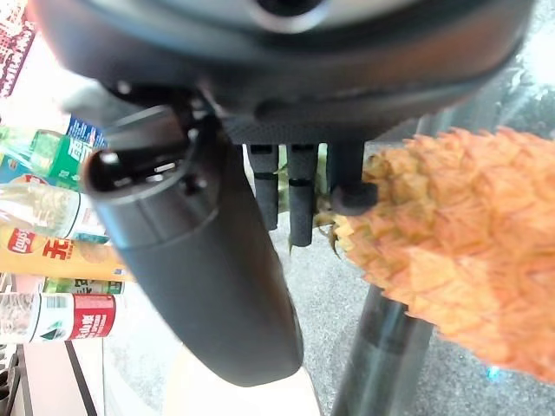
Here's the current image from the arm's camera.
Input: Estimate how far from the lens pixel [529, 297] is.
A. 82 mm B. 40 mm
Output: A
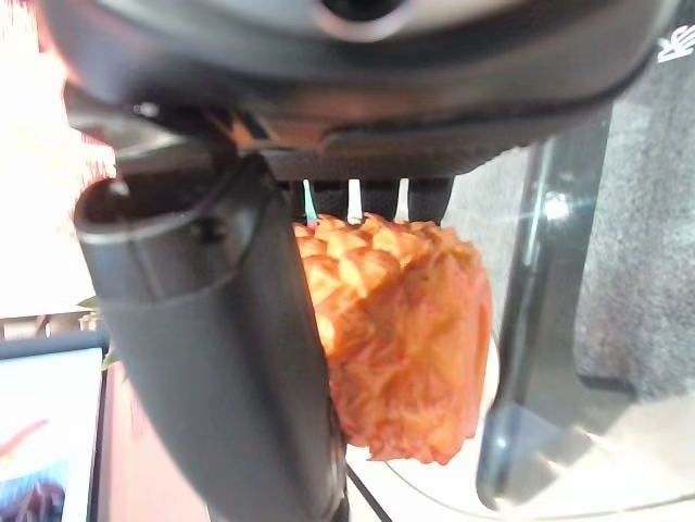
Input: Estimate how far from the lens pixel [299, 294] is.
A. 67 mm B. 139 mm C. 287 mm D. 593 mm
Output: A
